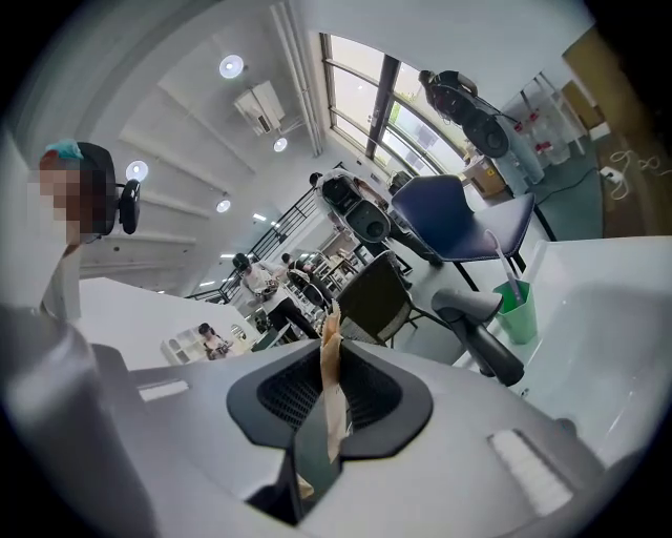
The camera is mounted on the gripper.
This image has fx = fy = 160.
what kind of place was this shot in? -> It's a large indoor room with a white ceiling, round lights and tall windows.
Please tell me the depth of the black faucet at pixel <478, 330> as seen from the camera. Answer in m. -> Approximately 0.14 metres
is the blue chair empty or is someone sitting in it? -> The blue chair is empty.
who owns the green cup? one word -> Unknown
